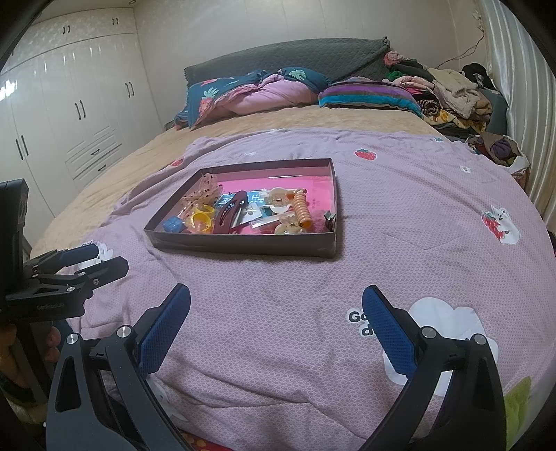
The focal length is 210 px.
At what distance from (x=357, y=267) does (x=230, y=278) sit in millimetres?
157

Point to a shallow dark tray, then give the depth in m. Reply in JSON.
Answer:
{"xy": [243, 244], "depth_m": 0.274}

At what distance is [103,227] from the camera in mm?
435

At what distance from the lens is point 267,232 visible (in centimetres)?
30.2

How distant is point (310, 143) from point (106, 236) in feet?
1.976

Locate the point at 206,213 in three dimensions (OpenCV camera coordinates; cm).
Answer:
(-11.6, -2.4, 34.3)

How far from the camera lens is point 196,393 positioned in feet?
0.515

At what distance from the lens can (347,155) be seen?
1.591 feet

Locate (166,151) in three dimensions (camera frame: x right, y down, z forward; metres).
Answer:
(-0.572, -0.403, 0.962)

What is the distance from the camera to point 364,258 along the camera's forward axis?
0.246m

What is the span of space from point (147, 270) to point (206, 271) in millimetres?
113

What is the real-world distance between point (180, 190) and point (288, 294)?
1.054 ft

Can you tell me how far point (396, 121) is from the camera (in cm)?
75.3

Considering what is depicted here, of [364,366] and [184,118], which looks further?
[184,118]

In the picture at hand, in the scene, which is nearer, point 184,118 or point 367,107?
point 367,107

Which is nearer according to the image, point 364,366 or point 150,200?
point 364,366

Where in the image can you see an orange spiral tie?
(301,208)

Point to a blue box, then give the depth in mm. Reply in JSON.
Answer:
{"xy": [172, 224], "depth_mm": 330}

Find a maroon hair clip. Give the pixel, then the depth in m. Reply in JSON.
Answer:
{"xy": [230, 211], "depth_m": 0.327}

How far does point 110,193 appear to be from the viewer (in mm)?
674

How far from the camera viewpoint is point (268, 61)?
163.3 centimetres
